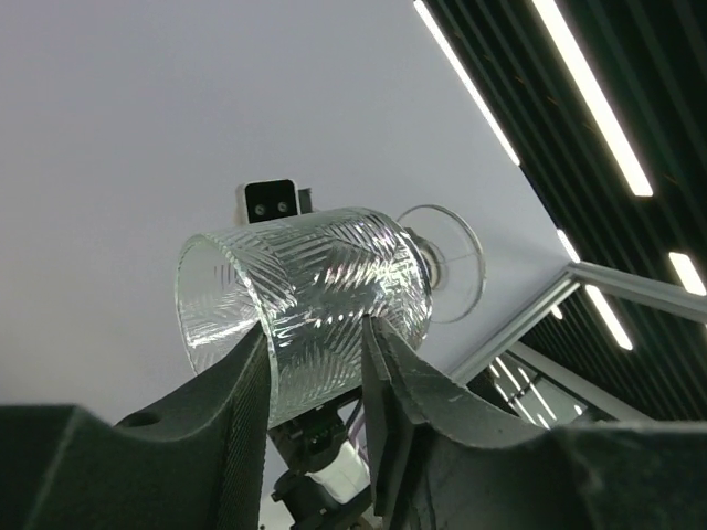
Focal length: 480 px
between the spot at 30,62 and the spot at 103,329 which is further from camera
The spot at 103,329 lies farther out.

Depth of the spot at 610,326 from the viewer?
That's 369.0 cm.

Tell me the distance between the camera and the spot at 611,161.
Approximately 240.3 cm.

